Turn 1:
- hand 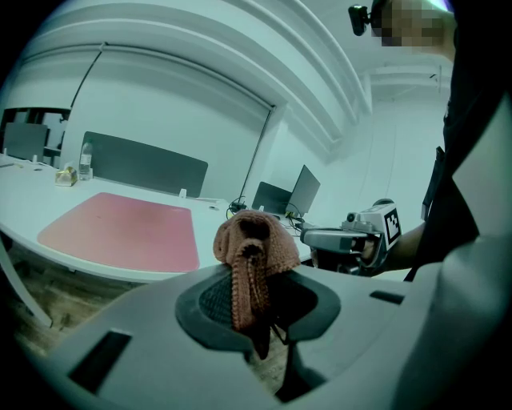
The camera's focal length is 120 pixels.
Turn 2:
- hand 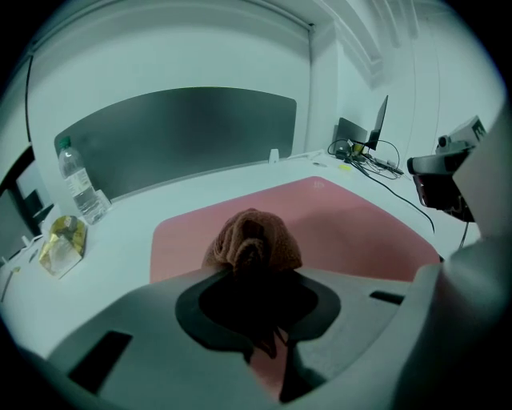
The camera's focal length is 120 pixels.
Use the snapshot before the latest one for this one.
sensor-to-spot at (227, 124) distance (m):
0.910
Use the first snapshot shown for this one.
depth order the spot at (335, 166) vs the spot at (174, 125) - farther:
spot at (335, 166)
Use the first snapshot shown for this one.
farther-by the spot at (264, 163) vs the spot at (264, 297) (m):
0.937
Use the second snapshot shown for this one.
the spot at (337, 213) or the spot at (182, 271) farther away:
spot at (337, 213)
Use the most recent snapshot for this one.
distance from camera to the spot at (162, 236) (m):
0.161
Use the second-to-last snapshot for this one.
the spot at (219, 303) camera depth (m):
0.064
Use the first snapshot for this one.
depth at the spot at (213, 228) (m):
0.471
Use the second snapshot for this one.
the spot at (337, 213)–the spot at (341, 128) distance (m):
0.755
